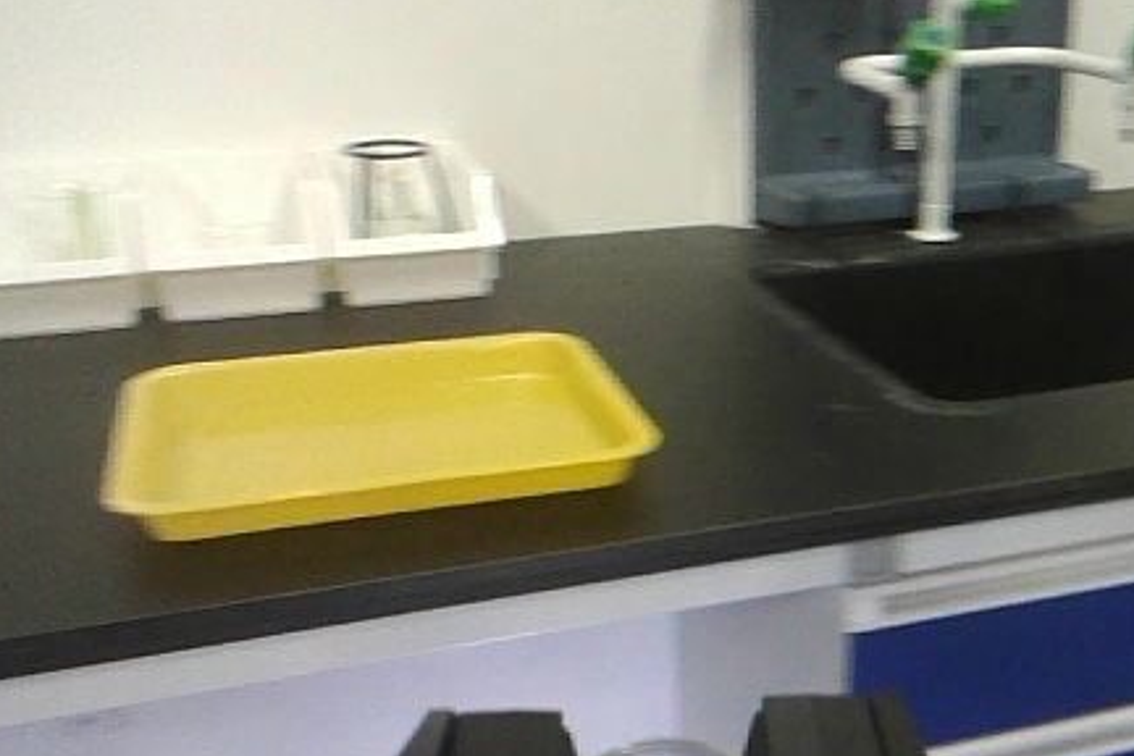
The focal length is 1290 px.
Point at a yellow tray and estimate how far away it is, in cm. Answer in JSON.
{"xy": [326, 437], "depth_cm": 93.9}
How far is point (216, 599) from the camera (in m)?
0.73
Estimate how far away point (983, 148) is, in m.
1.59
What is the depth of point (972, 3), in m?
1.36
